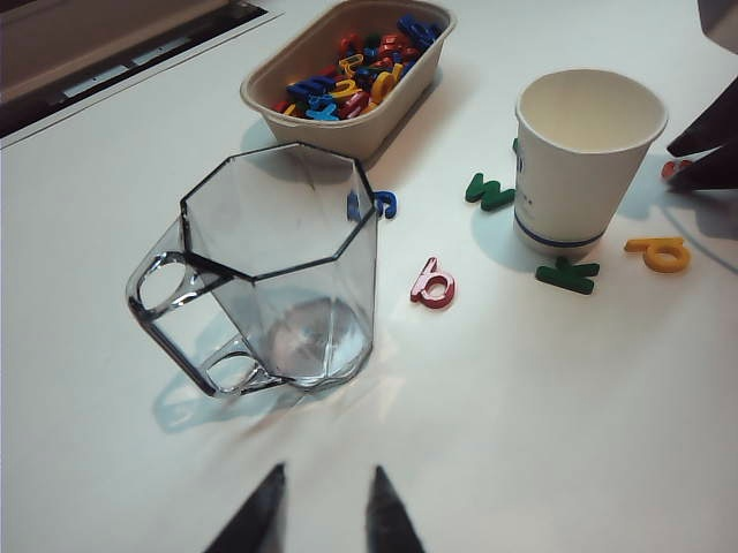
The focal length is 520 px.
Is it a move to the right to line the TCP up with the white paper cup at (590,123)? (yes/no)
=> Yes.
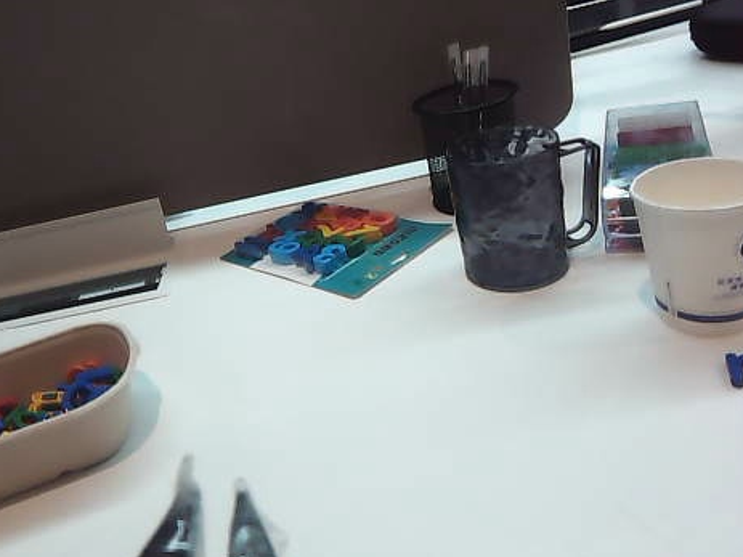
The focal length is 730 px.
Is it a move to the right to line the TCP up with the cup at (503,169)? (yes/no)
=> Yes.
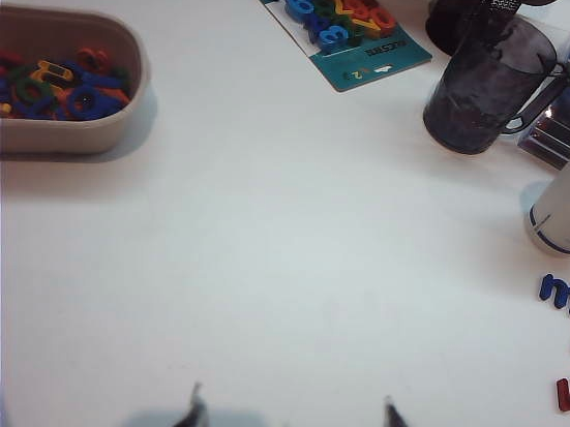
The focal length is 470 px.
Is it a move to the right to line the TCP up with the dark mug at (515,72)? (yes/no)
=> Yes.
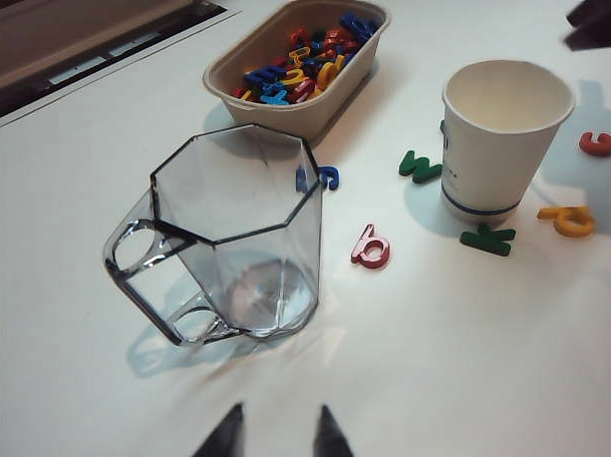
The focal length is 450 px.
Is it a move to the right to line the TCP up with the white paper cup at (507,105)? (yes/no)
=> Yes.
